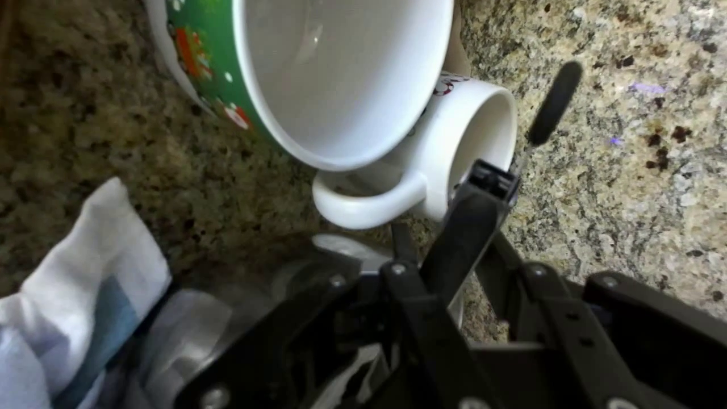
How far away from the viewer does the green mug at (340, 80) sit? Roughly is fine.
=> 0.22 meters
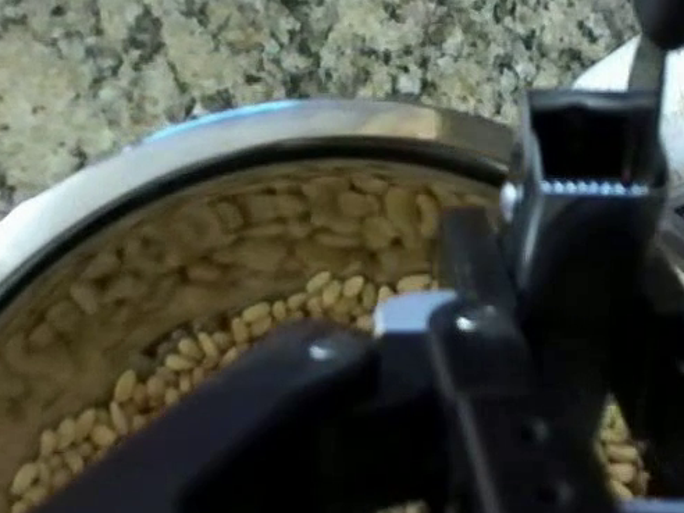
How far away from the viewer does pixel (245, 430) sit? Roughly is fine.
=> 0.11 meters
